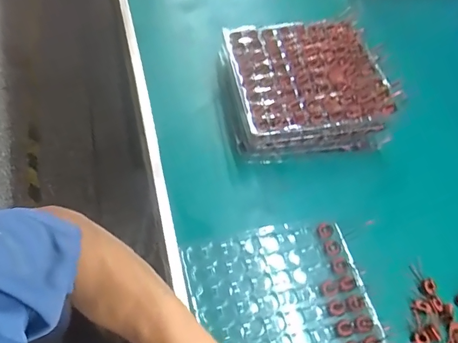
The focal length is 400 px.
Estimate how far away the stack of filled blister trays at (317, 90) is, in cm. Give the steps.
Opposite edges: (221, 92), (396, 92)
Physical size ≈ 35.8 cm
Apparent size = 396 − 221 = 175 px
Depth = focal length × physical size / apparent size = 400 × 35.8 / 175 = 81.8 cm
